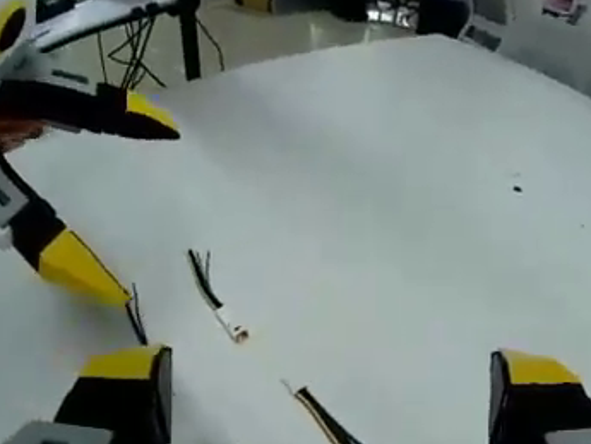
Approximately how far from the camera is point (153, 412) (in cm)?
7.7

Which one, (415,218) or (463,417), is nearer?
(463,417)

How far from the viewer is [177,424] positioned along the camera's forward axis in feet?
0.622

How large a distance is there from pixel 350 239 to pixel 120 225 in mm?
214

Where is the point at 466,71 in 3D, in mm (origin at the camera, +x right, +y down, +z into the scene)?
(365, -321, 665)

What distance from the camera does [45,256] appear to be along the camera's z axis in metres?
0.140

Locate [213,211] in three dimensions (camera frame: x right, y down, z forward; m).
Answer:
(-0.077, -0.009, 0.333)

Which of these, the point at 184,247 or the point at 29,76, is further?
the point at 184,247

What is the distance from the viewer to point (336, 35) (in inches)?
145.13

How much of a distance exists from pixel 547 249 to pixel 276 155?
0.307m

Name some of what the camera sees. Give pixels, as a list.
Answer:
- striped cable (334, 429)
- connector cable (228, 324)

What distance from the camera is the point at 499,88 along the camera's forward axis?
60.1 centimetres

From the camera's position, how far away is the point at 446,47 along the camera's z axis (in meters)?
0.814

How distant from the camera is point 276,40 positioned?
11.419 ft

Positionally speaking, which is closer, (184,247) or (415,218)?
(184,247)

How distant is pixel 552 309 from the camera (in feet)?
0.786

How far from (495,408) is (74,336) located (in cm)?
26.9

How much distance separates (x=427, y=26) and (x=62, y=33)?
460.4 cm
